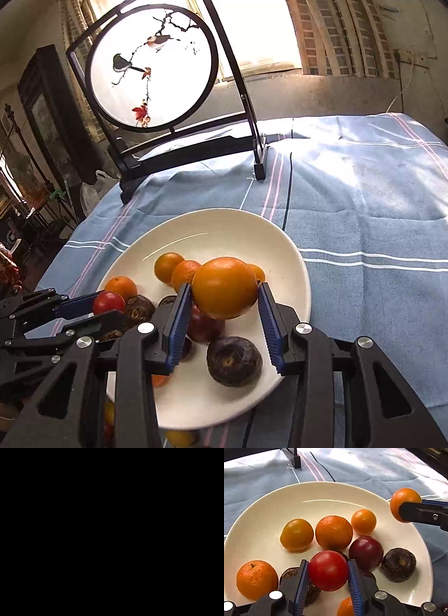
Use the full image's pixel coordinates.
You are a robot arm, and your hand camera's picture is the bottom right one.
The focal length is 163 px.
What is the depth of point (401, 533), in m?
0.222
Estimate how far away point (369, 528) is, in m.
0.216
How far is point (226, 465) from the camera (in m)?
0.344
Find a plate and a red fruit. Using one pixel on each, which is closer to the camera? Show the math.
Plate: at (266, 509), depth ≈ 22.0 cm
Red fruit: at (328, 569), depth ≈ 10.6 cm
Compare the depths: 10.6 < 22.0
Answer: red fruit
